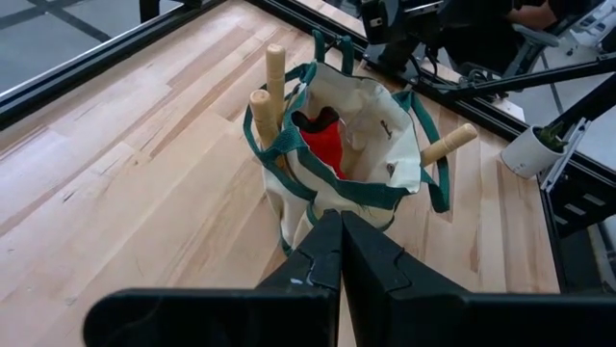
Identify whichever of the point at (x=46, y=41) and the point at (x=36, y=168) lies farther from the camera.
The point at (x=46, y=41).
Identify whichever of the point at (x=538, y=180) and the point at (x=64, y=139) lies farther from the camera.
The point at (x=538, y=180).
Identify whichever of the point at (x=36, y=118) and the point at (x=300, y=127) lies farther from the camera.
The point at (x=36, y=118).
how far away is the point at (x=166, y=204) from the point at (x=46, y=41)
191.1 centimetres.
